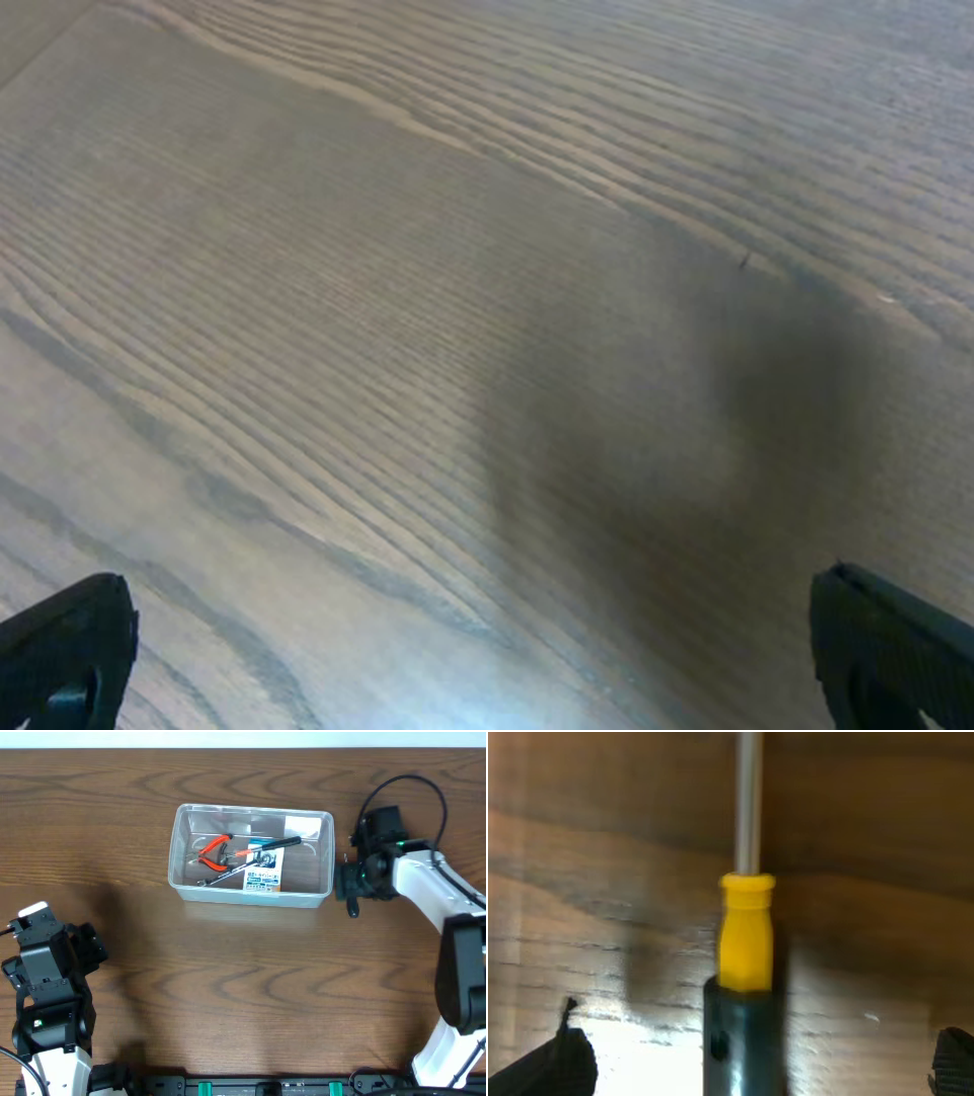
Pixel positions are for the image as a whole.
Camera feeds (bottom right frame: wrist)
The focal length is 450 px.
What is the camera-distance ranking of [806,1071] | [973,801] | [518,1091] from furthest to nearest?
[806,1071] > [973,801] > [518,1091]

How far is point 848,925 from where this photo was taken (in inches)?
4.05

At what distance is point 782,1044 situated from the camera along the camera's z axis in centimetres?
11.2

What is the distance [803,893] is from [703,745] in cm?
4.0

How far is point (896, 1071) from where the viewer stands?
11.0 centimetres

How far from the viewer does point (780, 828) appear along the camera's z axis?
0.328 ft

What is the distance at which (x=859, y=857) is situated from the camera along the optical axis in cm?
9.9

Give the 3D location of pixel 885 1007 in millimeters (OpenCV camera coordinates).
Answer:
(38, 23, 107)

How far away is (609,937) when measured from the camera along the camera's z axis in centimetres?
11.2

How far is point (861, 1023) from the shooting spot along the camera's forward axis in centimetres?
10.8

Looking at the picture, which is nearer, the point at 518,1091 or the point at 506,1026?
the point at 518,1091

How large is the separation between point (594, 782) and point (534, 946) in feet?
0.144

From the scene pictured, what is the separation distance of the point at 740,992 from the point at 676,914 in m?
0.025

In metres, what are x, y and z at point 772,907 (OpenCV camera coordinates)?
(0.010, -0.002, 0.104)

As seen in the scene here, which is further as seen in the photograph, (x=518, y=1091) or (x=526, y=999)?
(x=526, y=999)

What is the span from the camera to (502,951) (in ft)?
0.383

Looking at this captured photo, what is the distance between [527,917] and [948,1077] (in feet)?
0.335
